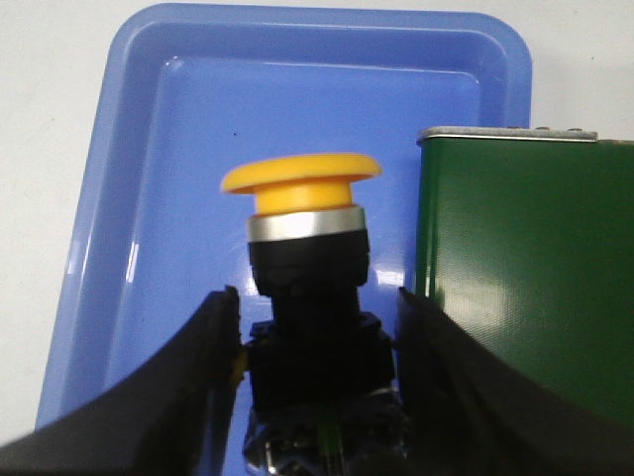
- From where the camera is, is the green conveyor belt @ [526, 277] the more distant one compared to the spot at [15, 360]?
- No
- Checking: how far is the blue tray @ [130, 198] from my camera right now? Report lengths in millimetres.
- 320mm
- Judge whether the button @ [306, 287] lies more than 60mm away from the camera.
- Yes
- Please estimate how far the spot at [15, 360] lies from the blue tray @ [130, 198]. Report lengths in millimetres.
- 128mm
